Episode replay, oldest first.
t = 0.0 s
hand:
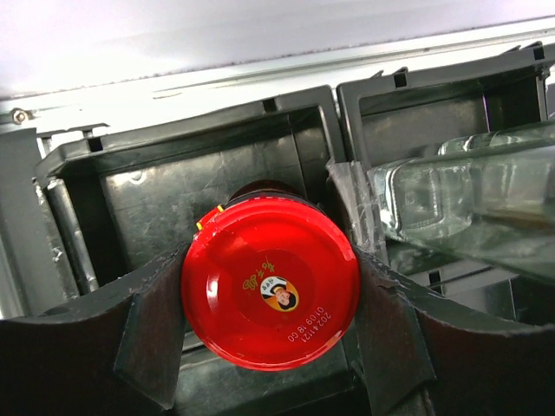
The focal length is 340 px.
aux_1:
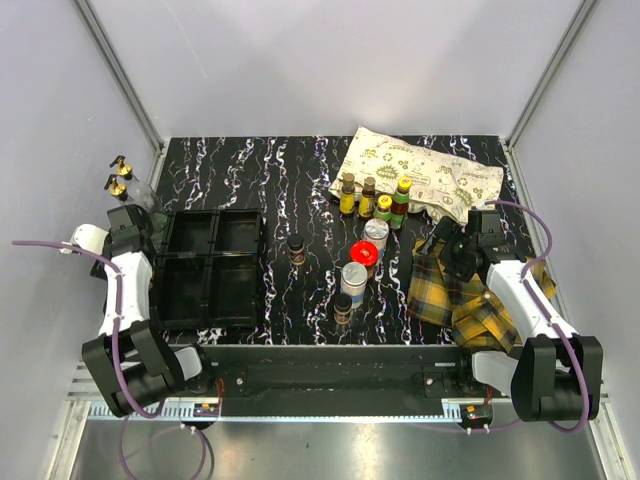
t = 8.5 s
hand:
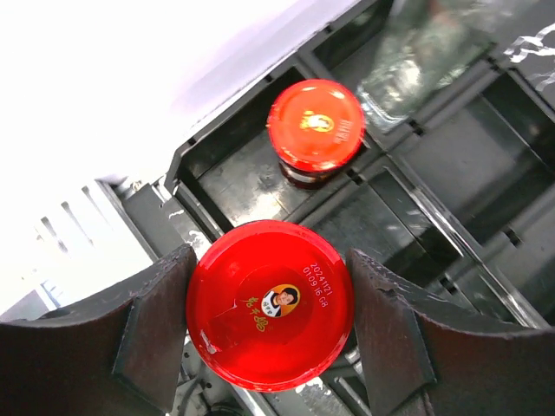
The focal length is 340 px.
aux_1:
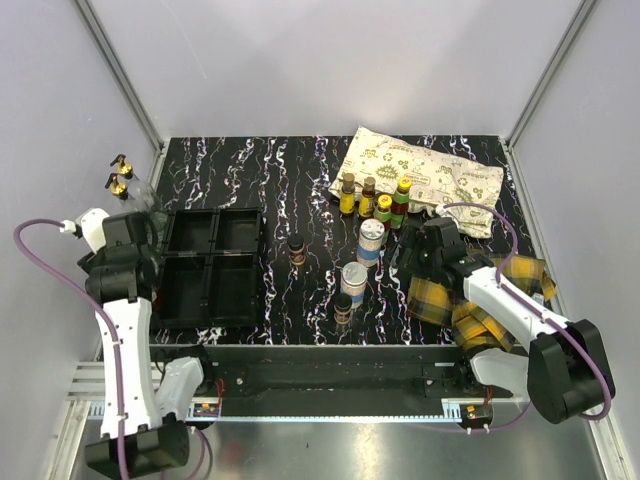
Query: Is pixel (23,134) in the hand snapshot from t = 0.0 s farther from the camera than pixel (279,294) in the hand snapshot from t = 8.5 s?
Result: yes
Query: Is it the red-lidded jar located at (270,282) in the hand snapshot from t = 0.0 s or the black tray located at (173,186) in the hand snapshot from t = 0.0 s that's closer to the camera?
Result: the red-lidded jar
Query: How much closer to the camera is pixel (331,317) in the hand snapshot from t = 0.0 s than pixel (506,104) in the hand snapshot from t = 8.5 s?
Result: 8.9 inches
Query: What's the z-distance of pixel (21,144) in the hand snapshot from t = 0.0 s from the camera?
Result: ~9.8 inches
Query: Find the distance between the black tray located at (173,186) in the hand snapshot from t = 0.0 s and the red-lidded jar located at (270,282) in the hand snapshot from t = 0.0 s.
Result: ~6.0 inches
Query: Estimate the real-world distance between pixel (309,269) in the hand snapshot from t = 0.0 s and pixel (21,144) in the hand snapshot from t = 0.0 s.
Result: ~9.9 inches
